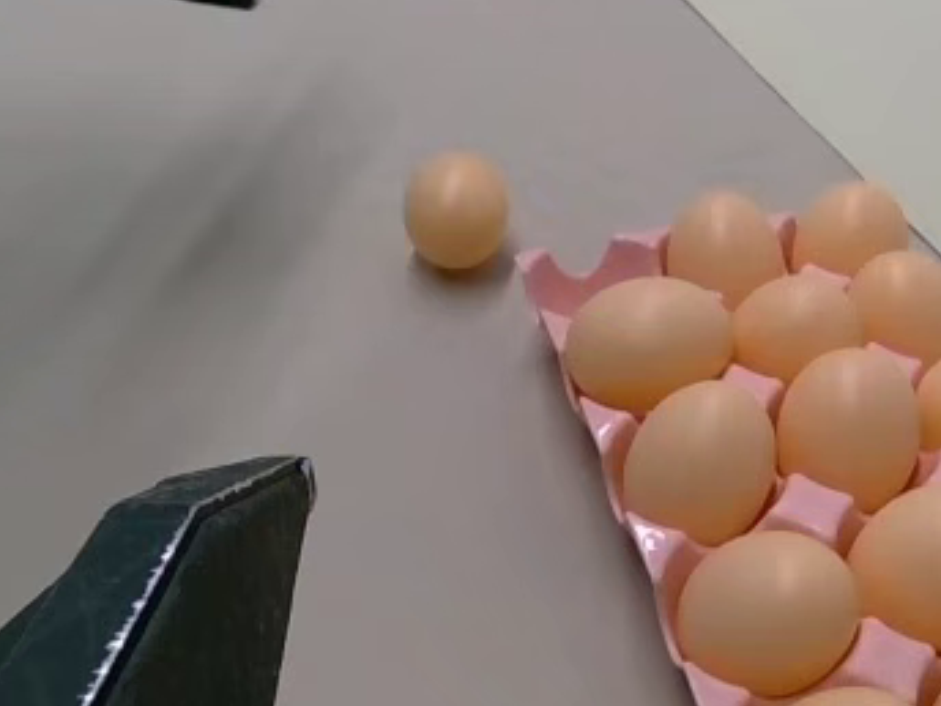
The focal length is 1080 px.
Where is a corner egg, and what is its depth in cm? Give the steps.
Position in the image: (649, 335)
Edge pixels: (573, 376), (717, 303)
Size in the image = sqrt((717 - 573)**2 + (376 - 303)**2) = 161 px
True size ~ 5.1 cm
Depth = focal length * true size / size in the image = 1080 * 5.1 / 161 = 34.2 cm
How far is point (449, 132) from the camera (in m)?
0.486
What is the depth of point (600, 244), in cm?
43.1
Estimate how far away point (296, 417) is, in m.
0.347
